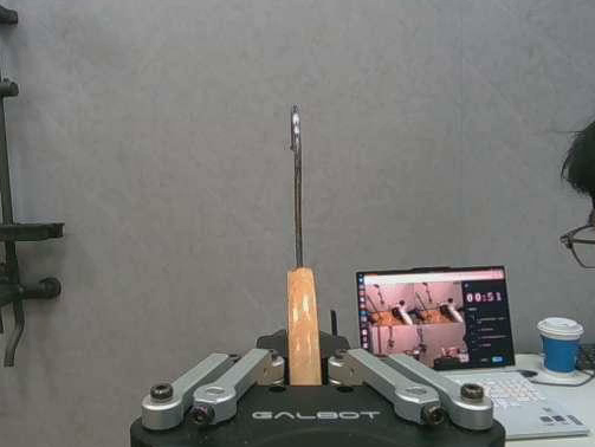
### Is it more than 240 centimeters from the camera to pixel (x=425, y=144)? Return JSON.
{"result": false}

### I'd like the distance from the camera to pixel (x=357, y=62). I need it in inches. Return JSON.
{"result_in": 47.8}

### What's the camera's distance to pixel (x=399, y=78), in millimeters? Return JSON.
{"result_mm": 1217}

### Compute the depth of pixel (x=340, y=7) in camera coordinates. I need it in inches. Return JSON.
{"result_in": 47.4}

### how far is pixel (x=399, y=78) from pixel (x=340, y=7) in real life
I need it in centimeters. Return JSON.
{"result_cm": 23.6}

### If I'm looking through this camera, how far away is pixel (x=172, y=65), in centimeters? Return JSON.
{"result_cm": 121.6}

